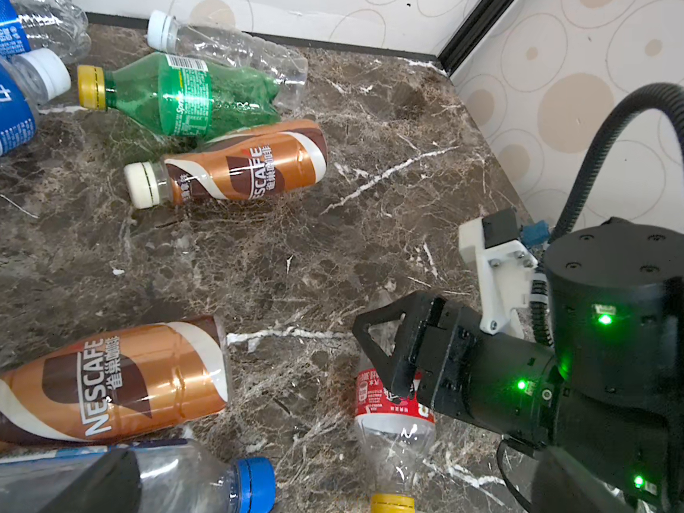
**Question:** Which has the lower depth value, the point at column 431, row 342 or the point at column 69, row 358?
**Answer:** The point at column 69, row 358

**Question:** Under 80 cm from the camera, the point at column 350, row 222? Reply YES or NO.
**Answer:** YES

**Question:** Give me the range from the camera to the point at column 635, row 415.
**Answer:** 18.3 cm

